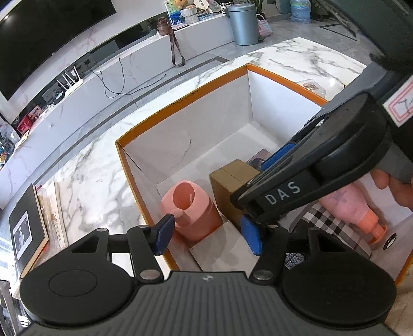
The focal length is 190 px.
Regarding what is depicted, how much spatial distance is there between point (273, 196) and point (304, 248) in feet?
0.11

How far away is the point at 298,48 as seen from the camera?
0.48 m

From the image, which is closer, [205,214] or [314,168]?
[314,168]

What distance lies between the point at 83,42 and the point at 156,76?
763 mm

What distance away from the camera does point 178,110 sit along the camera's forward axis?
239mm

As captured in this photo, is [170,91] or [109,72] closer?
[170,91]

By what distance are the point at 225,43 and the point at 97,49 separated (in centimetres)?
119.8

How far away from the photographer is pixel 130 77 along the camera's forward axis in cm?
135.2

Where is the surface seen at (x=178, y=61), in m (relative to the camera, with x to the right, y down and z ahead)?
(-0.252, -0.967, 1.475)

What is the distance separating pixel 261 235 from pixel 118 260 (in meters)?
0.24

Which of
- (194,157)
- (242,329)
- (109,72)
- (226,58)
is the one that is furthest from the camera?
(226,58)

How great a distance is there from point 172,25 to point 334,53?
151.7 centimetres

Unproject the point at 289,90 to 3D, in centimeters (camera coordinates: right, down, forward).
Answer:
(10.1, -10.2, 20.8)

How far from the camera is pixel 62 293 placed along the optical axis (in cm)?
3.9

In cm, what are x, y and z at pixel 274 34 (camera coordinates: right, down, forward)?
(70.2, -144.8, 154.8)

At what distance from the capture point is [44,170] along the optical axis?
48.62 inches

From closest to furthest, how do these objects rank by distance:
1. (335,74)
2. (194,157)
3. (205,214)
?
1. (205,214)
2. (194,157)
3. (335,74)

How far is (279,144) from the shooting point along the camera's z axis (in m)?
0.29

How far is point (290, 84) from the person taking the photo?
7.90 inches

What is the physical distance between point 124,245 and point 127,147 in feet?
0.55

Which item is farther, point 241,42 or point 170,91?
point 241,42

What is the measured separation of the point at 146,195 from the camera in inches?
7.94

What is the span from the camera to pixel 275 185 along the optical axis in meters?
0.08
